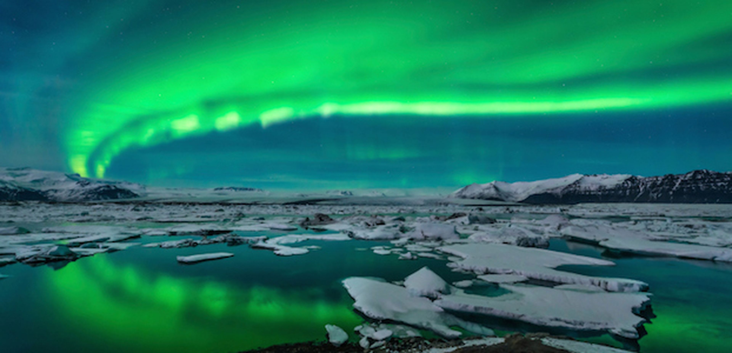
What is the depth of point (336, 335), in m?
4.133
